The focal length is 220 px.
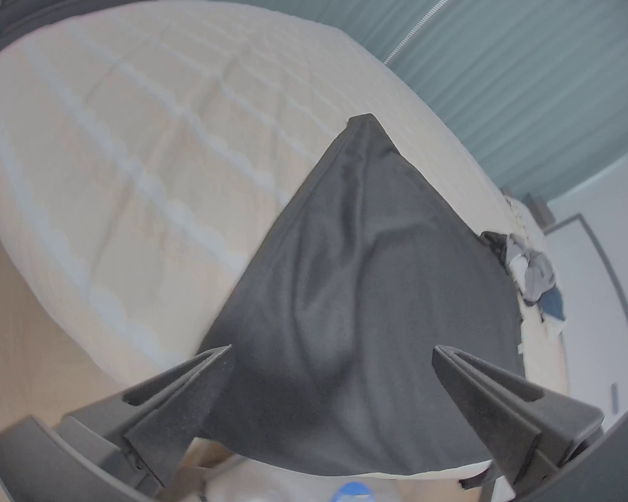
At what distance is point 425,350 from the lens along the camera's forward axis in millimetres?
195

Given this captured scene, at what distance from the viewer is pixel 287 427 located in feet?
0.39

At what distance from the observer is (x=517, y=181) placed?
127.1 centimetres

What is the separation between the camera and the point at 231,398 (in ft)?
0.37

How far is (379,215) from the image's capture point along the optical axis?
237mm

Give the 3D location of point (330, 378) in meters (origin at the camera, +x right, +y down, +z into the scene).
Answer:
(0.011, 0.091, 0.142)

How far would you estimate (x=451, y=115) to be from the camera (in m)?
1.17

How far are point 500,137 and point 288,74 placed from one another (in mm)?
1672

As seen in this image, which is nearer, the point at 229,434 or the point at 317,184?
the point at 229,434

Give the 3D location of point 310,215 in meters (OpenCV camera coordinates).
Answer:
(-0.003, -0.031, 0.192)

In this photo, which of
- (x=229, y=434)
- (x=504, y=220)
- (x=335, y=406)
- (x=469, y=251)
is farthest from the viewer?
(x=504, y=220)

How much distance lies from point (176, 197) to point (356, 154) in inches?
8.39

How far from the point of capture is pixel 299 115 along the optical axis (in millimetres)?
260

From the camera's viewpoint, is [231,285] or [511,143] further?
[511,143]

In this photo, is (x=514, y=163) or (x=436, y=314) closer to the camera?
(x=436, y=314)

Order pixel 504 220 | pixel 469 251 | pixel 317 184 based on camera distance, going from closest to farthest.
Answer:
pixel 317 184 < pixel 469 251 < pixel 504 220

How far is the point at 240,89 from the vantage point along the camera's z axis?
0.737 ft

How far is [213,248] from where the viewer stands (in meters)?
0.14

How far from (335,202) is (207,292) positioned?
0.463 feet

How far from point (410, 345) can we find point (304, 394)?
0.12 metres

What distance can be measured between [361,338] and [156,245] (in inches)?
6.41

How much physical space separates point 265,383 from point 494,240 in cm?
55.9

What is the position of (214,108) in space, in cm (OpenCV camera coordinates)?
(-10.7, -14.7, 19.2)
